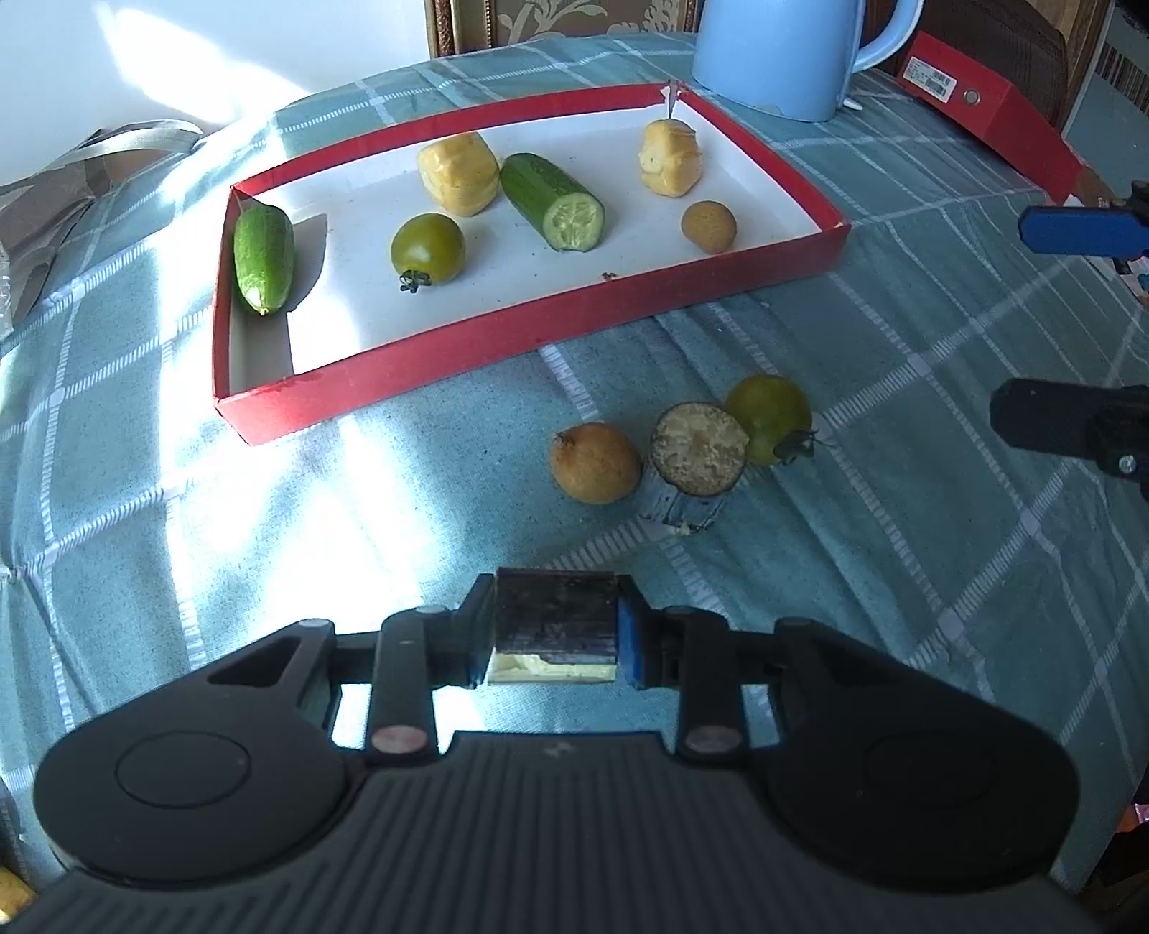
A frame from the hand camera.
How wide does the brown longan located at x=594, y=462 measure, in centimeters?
About 3.0 centimeters across.
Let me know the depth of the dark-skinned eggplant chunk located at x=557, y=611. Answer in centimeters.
About 12.9 centimeters.
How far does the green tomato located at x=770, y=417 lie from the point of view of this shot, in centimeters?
Somewhere near 18.3 centimeters.
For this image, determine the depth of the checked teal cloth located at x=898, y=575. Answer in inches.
I'd say 7.1 inches.
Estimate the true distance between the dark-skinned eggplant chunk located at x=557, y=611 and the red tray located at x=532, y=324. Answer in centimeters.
~12.2 centimeters
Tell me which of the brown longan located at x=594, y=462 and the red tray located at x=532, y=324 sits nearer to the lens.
The brown longan is in front.
